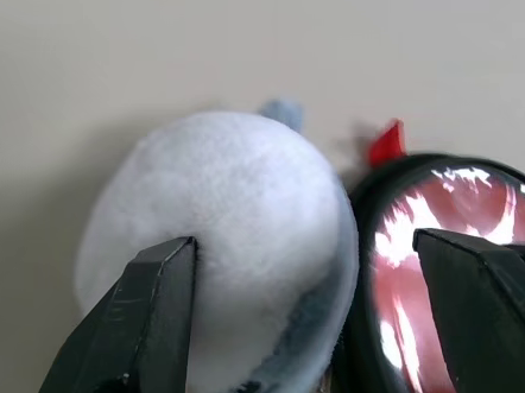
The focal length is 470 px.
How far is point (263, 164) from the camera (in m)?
0.11
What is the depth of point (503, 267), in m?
0.08
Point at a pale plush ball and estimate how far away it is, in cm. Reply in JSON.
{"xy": [221, 253], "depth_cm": 9.9}
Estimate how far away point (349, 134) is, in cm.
23.6
